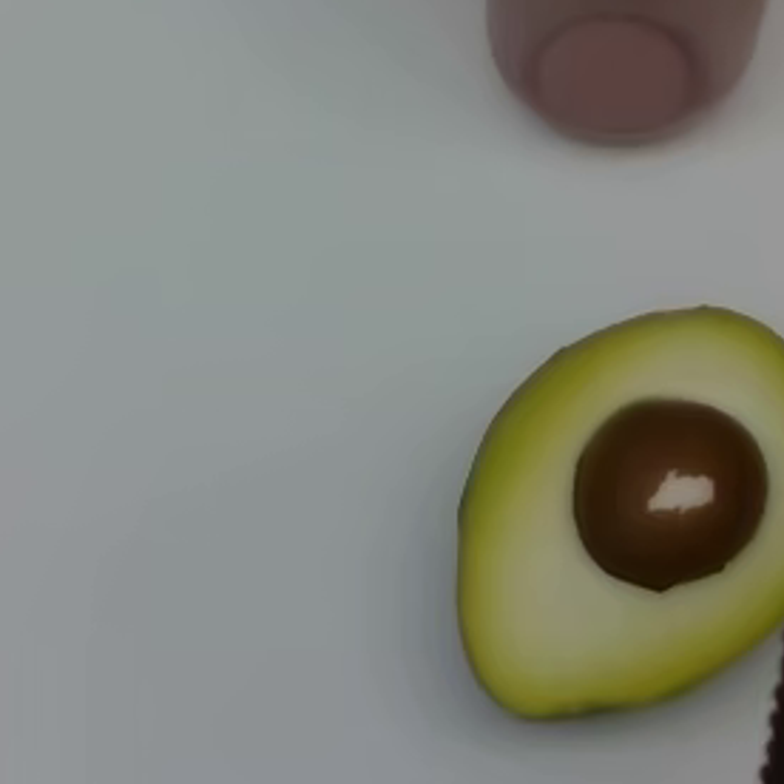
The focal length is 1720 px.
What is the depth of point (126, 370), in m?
0.367
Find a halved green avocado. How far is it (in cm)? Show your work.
Location: (651, 515)
Edge pixels: (557, 354), (714, 669)
Apparent span = √((714 − 557)² + (669 − 354)²) = 352 px
Actual span ≈ 6.1 cm
Distance from the camera = focal length × actual span / apparent span = 1720 × 6.1 / 352 = 29.8 cm
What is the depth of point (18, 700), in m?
0.329
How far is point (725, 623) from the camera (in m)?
0.289
